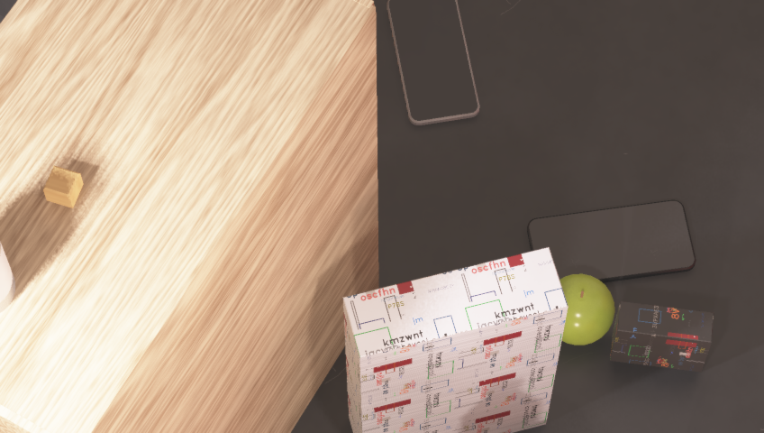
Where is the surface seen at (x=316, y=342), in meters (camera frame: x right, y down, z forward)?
(-0.060, 0.116, 2.013)

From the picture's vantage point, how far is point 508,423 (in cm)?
206.4

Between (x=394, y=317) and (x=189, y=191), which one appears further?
(x=394, y=317)

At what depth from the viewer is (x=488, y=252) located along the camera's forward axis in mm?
2174

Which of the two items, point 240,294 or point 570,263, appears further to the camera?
point 570,263

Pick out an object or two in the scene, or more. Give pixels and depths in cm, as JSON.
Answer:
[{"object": "box", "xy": [457, 349], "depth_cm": 185.7}]

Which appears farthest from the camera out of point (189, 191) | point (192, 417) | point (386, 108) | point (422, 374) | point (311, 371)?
point (386, 108)

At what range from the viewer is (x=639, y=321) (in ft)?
6.749

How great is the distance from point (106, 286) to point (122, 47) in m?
0.197

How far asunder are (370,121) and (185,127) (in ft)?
0.775

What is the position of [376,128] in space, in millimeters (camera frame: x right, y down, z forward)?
(-5, -74, 1840)

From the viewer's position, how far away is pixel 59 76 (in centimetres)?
163.9

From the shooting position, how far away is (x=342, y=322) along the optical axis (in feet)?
6.802

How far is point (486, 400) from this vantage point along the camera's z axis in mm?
1991

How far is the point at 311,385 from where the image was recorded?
2.078 metres

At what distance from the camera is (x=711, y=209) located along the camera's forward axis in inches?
86.34

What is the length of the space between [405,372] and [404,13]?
0.536 meters
